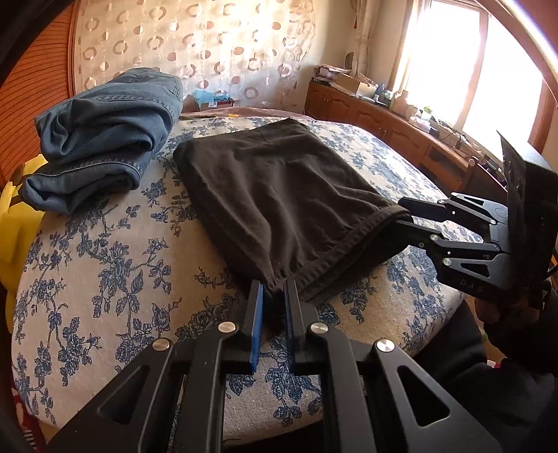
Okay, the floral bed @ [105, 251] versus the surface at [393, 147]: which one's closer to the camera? floral bed @ [105, 251]
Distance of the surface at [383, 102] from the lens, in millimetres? 1495
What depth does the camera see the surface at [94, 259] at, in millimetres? 143
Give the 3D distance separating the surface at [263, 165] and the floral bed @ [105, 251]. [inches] 7.8
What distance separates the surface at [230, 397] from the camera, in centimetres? 10.0
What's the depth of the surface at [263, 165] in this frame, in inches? 9.9
